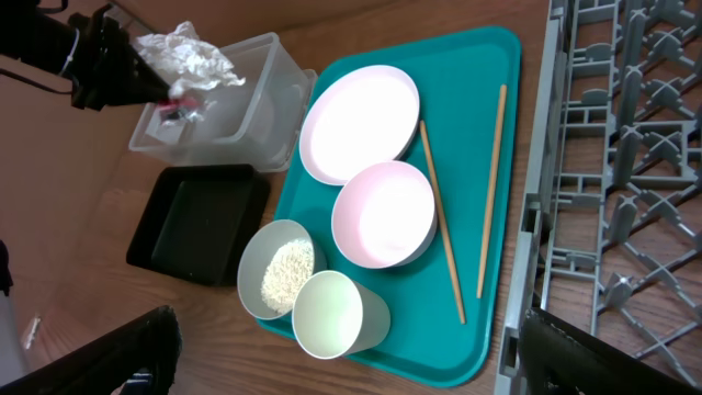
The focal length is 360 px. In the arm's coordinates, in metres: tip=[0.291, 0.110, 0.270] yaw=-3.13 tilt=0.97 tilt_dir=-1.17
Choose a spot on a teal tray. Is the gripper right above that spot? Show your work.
Teal tray: at (461, 143)
Going straight down, the gripper lands at: (500, 354)
Offset right in the picture ≈ -0.006 m
Offset up in the picture ≈ 0.224 m
Picture right, in the arm's axes = (cos(yaw), sin(yaw)) = (cos(-3.13), sin(-3.13)) = (-1.000, -0.012)
Picture up, in the arm's axes = (-sin(yaw), cos(yaw)) = (0.012, -1.000)
Move = offset right * picture right + offset up * picture up = -0.006 * (-1.000, -0.012) + 0.224 * (0.012, -1.000) = (0.009, -0.224) m
Goal = tip + move = (0.291, 0.110) + (0.009, -0.224) = (0.300, -0.114) m
Distance to move = sqrt(0.009^2 + (-0.224)^2) = 0.224 m
Lined up (within 0.02 m)? 0.224 >= 0.02, so no
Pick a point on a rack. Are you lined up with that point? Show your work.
Rack: at (626, 143)
Going straight down, the gripper lands at: (500, 354)
Offset right in the picture ≈ 0.119 m
Offset up in the picture ≈ 0.134 m
Picture right, in the arm's axes = (cos(yaw), sin(yaw)) = (cos(-3.13), sin(-3.13)) = (-1.000, -0.012)
Picture up, in the arm's axes = (-sin(yaw), cos(yaw)) = (0.012, -1.000)
Move = offset right * picture right + offset up * picture up = 0.119 * (-1.000, -0.012) + 0.134 * (0.012, -1.000) = (-0.117, -0.135) m
Goal = tip + move = (0.291, 0.110) + (-0.117, -0.135) = (0.174, -0.025) m
Distance to move = sqrt((-0.117)^2 + (-0.135)^2) = 0.179 m
Lined up (within 0.02 m)? 0.179 >= 0.02, so no
